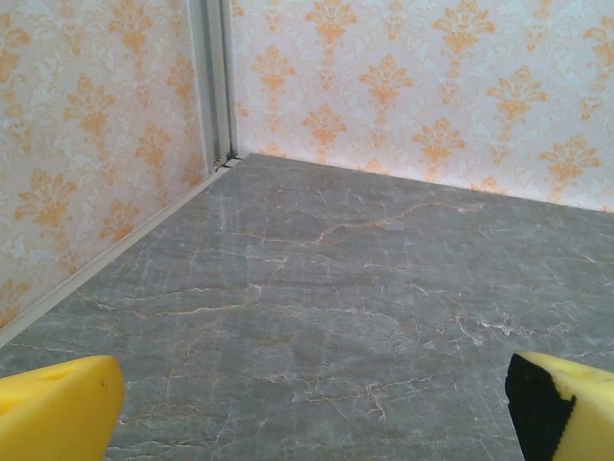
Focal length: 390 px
More than 70 centimetres between the camera and the spot at pixel (53, 161)? Yes or no?
No
Which has the larger depth value, the spot at pixel (400, 374) or the spot at pixel (134, 44)?
spot at pixel (134, 44)
How far is the spot at pixel (183, 255) from me, looking through this camera in centimeters? Leave out the unit.
32.3
Of the spot at pixel (445, 16) and the spot at pixel (51, 71), which is a longer way from the camera?
spot at pixel (445, 16)
Give me the depth of the spot at pixel (610, 18). In centimeters, please. Leave out the unit.
36.6
